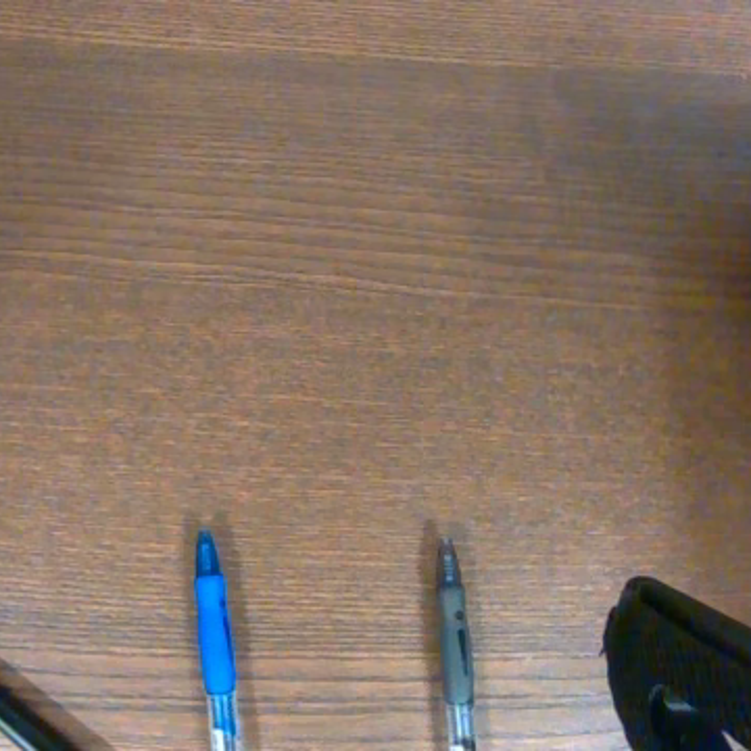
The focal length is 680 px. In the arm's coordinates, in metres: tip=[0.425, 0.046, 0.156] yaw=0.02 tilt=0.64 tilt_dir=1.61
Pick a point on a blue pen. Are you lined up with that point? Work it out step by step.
Blue pen: at (209, 587)
Where the gripper would land if it went straight down: (295, 545)
Offset right in the picture: about -0.031 m
Offset up in the picture: about -0.014 m
Picture right, in the arm's axes = (cos(yaw), sin(yaw)) = (cos(0.02), sin(0.02)) = (1.000, 0.020)
Picture up, in the arm's axes = (-sin(yaw), cos(yaw)) = (-0.020, 1.000)
Move = offset right * picture right + offset up * picture up = -0.031 * (1.000, 0.020) + (-0.014) * (-0.020, 1.000) = (-0.031, -0.015) m
New position = tip + move = (0.425, 0.046) + (-0.031, -0.015) = (0.394, 0.031) m
Length of the move = sqrt((-0.031)^2 + (-0.015)^2) = 0.034 m
Lined up (within 0.02 m)? 0.034 >= 0.02, so no
